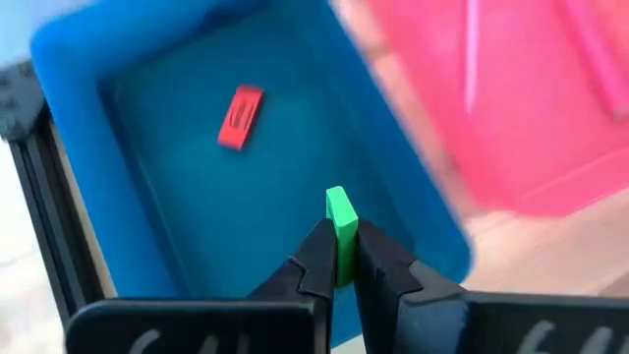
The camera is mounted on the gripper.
**How wide is the red eraser near (241, 117) where the fingers would close on it?**
Best guess: 2.2 centimeters.

**Give me the depth of the blue bin.**
About 23.4 centimeters from the camera.

**In the real world, how long is the red eraser near (241, 117)?**
Looks like 5.1 centimeters.

**How far back from the lens is the green eraser near (340, 218)?**
Depth: 9.4 centimeters.

